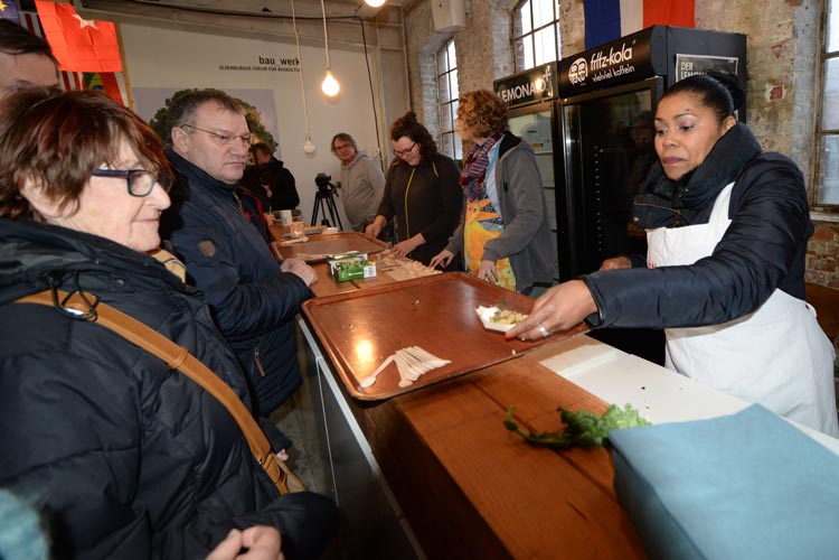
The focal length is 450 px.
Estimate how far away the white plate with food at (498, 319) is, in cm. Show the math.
Endpoints: (475, 309), (522, 320)
True span: about 16.3 cm
Span in pixels = sqrt((522 - 475)^2 + (320 - 309)^2) = 48 px
Distance from the camera = focal length * true span / span in pixels = 450 * 16.3 / 48 = 152.8 cm
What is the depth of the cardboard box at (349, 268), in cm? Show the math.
Endpoints: (329, 269), (375, 262)
True span: about 25.6 cm
Span in pixels = sqrt((375 - 329)^2 + (269 - 262)^2) = 47 px
Distance from the camera = focal length * true span / span in pixels = 450 * 25.6 / 47 = 245.1 cm
